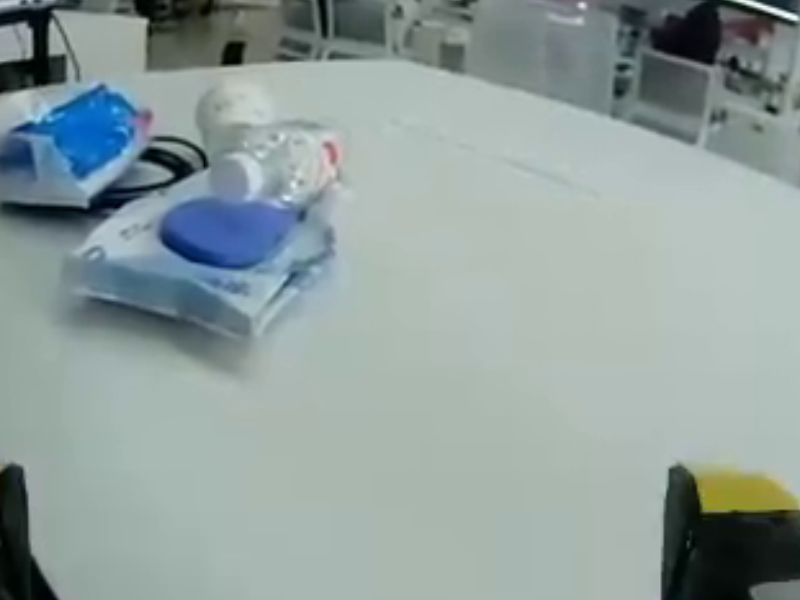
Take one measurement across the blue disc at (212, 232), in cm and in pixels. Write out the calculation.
Physical span: about 7.4 cm
Edge pixels: (160, 230), (283, 237)
Span in the image = sqrt((283 - 160)^2 + (237 - 230)^2) = 123 px
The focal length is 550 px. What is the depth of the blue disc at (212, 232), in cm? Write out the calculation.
Distance from the camera = focal length * physical span / span in the image = 550 * 7.4 / 123 = 33.1 cm
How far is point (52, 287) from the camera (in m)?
0.28
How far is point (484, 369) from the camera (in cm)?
26.5
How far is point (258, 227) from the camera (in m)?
0.33
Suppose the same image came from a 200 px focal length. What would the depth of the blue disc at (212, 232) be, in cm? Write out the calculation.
Distance from the camera = focal length * physical span / span in the image = 200 * 7.4 / 123 = 12.0 cm
